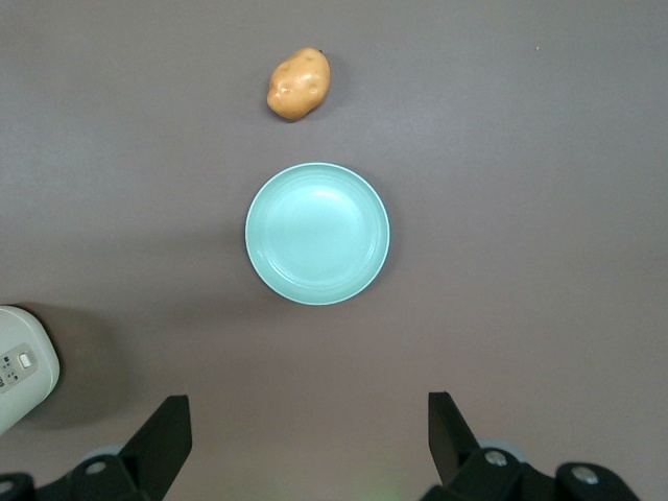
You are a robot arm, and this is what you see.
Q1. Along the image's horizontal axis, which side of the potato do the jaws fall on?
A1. right

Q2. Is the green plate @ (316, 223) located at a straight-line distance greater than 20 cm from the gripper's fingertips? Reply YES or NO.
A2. YES

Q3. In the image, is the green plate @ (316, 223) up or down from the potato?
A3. down

